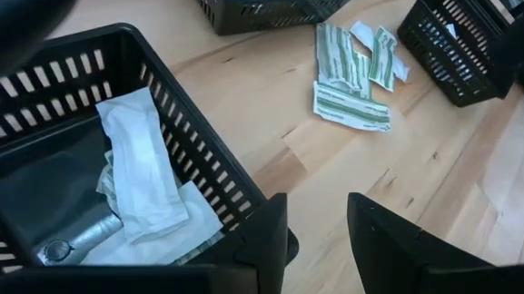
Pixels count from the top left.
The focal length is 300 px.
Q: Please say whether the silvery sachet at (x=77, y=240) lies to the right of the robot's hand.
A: no
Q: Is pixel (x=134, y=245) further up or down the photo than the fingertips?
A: In the photo, pixel (x=134, y=245) appears further down.
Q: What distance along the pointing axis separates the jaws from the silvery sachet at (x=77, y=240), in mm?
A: I'd say 36 mm.
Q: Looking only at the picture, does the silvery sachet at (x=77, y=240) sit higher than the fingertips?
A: No.
